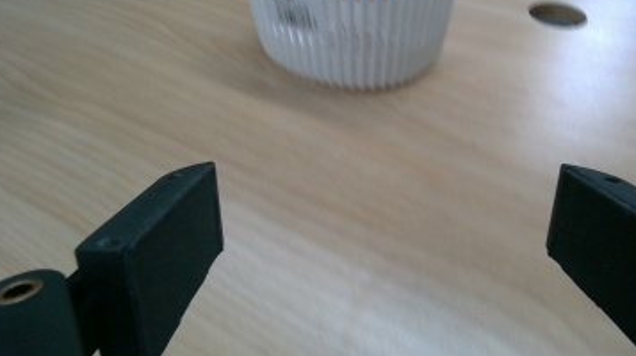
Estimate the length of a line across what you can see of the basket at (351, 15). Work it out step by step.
Actual span: about 13.3 cm
Edge pixels: (255, 17), (448, 17)
Apparent span = 448 - 255 = 193 px
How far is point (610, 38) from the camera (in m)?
0.322
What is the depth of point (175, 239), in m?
0.075
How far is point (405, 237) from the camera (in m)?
0.196
